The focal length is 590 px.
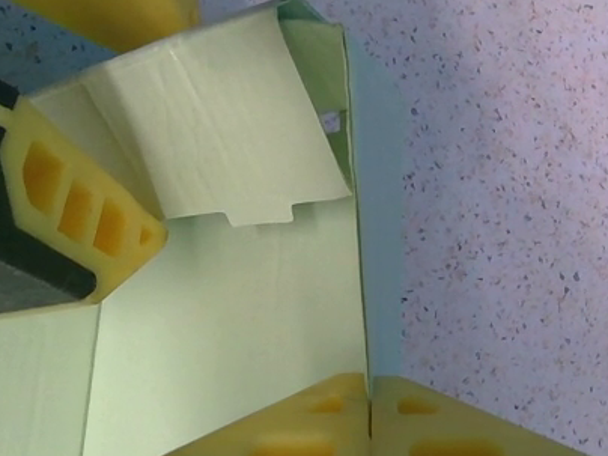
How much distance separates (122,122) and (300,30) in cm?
4.8

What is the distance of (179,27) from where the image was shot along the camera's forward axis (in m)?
0.158

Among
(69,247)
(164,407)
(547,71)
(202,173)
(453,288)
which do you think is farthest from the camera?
(547,71)

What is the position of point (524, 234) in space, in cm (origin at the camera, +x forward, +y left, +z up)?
(25.6, -9.9, -0.3)

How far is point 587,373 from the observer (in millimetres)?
263

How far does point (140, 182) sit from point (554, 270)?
0.197 meters

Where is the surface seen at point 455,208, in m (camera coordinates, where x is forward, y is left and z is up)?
(0.244, -0.064, 0.008)

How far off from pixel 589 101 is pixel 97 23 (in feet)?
0.753

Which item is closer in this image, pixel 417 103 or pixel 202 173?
pixel 202 173

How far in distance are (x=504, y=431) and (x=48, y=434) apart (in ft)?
0.474

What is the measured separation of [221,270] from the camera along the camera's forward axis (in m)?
0.159

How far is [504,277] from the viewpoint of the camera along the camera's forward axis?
0.250m

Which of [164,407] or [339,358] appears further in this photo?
[164,407]

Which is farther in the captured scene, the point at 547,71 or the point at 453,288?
the point at 547,71

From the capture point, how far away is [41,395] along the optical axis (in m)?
0.174

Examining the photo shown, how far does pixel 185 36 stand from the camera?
11.1 cm

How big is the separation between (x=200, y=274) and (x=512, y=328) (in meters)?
0.150

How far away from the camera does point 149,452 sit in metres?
0.169

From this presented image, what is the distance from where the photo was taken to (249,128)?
117mm

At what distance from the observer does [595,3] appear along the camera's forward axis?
285 mm

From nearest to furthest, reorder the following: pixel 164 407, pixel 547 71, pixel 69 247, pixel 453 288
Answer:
pixel 69 247, pixel 164 407, pixel 453 288, pixel 547 71

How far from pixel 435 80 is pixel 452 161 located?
3.6cm

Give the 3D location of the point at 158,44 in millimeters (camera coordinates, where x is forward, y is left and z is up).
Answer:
(114, 28, 35)
